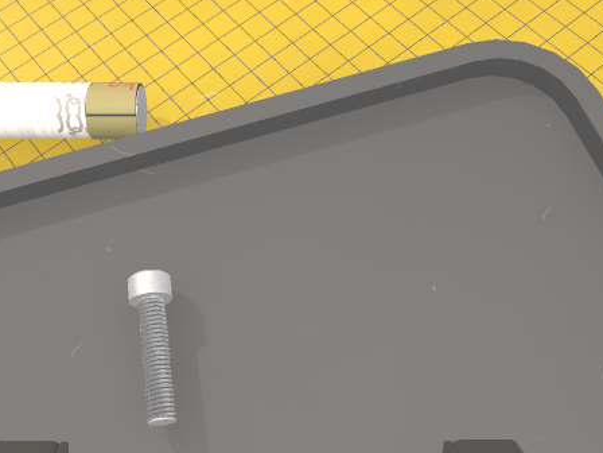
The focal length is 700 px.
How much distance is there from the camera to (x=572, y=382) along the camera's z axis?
0.197 m

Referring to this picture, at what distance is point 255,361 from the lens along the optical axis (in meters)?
0.197

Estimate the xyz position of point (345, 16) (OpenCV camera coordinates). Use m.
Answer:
(0.015, -0.075, 0.255)

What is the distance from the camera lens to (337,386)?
194 millimetres

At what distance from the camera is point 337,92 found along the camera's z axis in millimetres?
226

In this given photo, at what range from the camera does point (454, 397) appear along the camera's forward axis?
194 millimetres

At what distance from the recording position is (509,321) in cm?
20.4

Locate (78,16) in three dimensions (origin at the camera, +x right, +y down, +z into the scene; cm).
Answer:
(-8.3, -7.8, 25.4)

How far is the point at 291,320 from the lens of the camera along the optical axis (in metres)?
0.202

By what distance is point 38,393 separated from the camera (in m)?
0.191

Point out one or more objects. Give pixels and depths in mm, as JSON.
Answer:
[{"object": "bolt", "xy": [154, 341], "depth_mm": 188}, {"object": "battery", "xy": [43, 109], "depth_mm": 215}, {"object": "tray", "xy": [287, 337], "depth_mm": 200}]
